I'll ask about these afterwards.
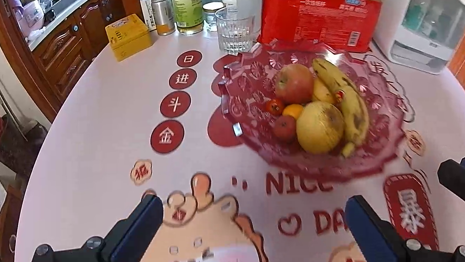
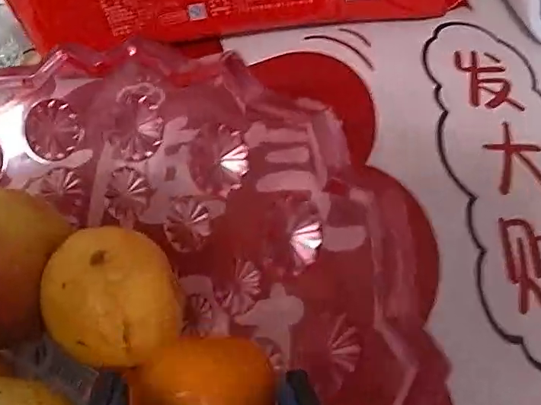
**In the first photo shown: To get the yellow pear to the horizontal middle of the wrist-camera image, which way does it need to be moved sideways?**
Left.

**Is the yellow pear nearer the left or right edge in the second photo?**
Left.

